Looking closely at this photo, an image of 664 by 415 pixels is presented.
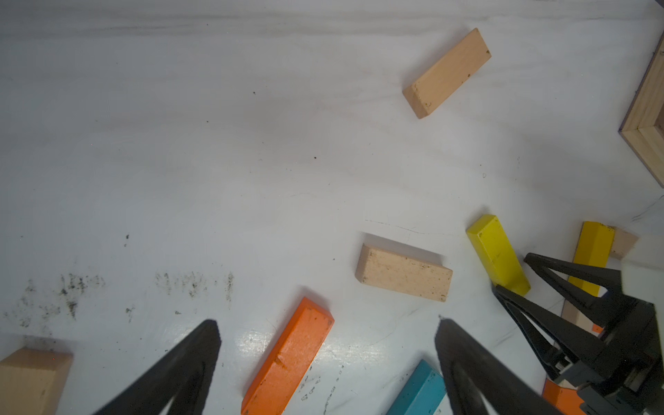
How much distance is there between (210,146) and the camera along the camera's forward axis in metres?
0.172

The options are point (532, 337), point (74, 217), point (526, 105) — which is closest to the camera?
point (74, 217)

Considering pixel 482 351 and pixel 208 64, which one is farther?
pixel 208 64

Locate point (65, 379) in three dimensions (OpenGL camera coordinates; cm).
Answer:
(-17.5, -11.0, -15.5)

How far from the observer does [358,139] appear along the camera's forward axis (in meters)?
0.201

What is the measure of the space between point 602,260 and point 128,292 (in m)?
0.463

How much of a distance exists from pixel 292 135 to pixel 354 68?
3.00 inches

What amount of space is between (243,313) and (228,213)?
75mm

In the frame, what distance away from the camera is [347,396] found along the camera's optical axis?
20.9cm

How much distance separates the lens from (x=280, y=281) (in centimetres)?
18.9

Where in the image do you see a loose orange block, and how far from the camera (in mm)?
(287, 358), 180 mm

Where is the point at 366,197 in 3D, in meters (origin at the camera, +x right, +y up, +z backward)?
(0.033, 0.003, -0.205)

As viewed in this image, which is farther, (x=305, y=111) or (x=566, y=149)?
(x=566, y=149)

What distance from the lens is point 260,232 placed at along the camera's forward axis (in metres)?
0.184

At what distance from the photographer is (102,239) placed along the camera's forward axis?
0.157 metres

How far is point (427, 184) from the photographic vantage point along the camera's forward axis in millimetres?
219

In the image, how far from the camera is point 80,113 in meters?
0.151

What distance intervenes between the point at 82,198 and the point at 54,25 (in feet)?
0.337
